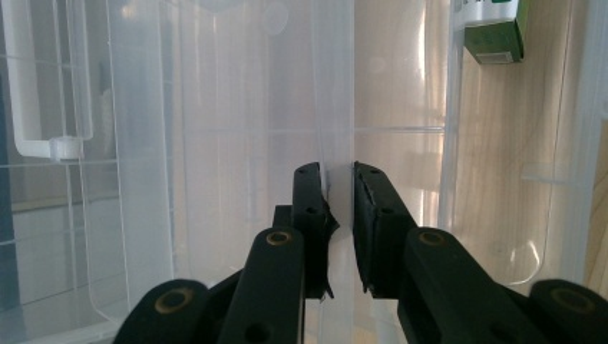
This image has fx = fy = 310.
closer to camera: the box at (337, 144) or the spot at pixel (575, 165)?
The box at (337, 144).
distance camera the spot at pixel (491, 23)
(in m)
0.143 meters.
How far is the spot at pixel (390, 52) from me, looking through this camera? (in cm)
27.1 centimeters.
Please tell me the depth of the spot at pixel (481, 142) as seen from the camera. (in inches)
9.1 inches.
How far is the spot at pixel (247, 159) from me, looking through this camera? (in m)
0.231 meters.
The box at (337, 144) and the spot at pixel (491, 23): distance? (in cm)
9.9 centimeters.
